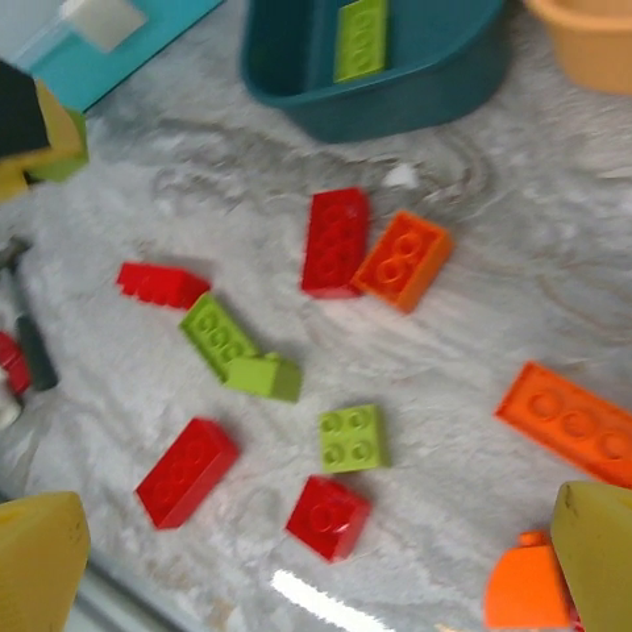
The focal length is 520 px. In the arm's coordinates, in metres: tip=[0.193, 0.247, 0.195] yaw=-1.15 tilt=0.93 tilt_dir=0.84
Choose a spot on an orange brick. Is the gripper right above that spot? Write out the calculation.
Orange brick: at (599, 437)
Going straight down, the gripper lands at: (506, 512)
Gap right in the picture ≈ 0.046 m
Gap up in the picture ≈ 0.029 m
Picture right, in the arm's axes = (cos(yaw), sin(yaw)) = (cos(-1.15), sin(-1.15)) = (0.408, -0.913)
Picture up, in the arm's axes = (-sin(yaw), cos(yaw)) = (0.913, 0.408)
Move = gap right × picture right + gap up × picture up = 0.046 × (0.408, -0.913) + 0.029 × (0.913, 0.408) = (0.045, -0.030) m
New position = tip + move = (0.193, 0.247) + (0.045, -0.030) = (0.238, 0.217) m
Distance to move = √(0.045² + (-0.030)²) = 0.054 m
Lined up (within 0.02 m)? 0.054 ≥ 0.02, so no
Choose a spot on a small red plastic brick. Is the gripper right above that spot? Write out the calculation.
Small red plastic brick: at (202, 454)
Going straight down, the gripper lands at: (506, 512)
Gap right in the picture ≈ -0.163 m
Gap up in the picture ≈ 0.037 m
Picture right, in the arm's axes = (cos(yaw), sin(yaw)) = (cos(-1.15), sin(-1.15)) = (0.408, -0.913)
Picture up, in the arm's axes = (-sin(yaw), cos(yaw)) = (0.913, 0.408)
Move = gap right × picture right + gap up × picture up = -0.163 × (0.408, -0.913) + 0.037 × (0.913, 0.408) = (-0.033, 0.164) m
New position = tip + move = (0.193, 0.247) + (-0.033, 0.164) = (0.160, 0.411) m
Distance to move = √((-0.033)² + 0.164²) = 0.167 m
Lined up (within 0.02 m)? 0.167 ≥ 0.02, so no
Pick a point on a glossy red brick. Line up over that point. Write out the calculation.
Glossy red brick: at (340, 213)
Going straight down, the gripper lands at: (506, 512)
Gap right in the picture ≈ -0.064 m
Gap up in the picture ≈ 0.168 m
Picture right, in the arm's axes = (cos(yaw), sin(yaw)) = (cos(-1.15), sin(-1.15)) = (0.408, -0.913)
Picture up, in the arm's axes = (-sin(yaw), cos(yaw)) = (0.913, 0.408)
Move = gap right × picture right + gap up × picture up = -0.064 × (0.408, -0.913) + 0.168 × (0.913, 0.408) = (0.127, 0.127) m
New position = tip + move = (0.193, 0.247) + (0.127, 0.127) = (0.320, 0.374) m
Distance to move = √(0.127² + 0.127²) = 0.180 m
Lined up already (within 0.02 m)? 0.180 ≥ 0.02, so no
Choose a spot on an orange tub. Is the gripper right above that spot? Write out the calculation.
Orange tub: at (630, 46)
Going straight down, the gripper lands at: (506, 512)
Gap right in the picture ≈ 0.091 m
Gap up in the picture ≈ 0.185 m
Picture right, in the arm's axes = (cos(yaw), sin(yaw)) = (cos(-1.15), sin(-1.15)) = (0.408, -0.913)
Picture up, in the arm's axes = (-sin(yaw), cos(yaw)) = (0.913, 0.408)
Move = gap right × picture right + gap up × picture up = 0.091 × (0.408, -0.913) + 0.185 × (0.913, 0.408) = (0.206, -0.008) m
New position = tip + move = (0.193, 0.247) + (0.206, -0.008) = (0.399, 0.239) m
Distance to move = √(0.206² + (-0.008)²) = 0.206 m
Lined up (within 0.02 m)? 0.206 ≥ 0.02, so no
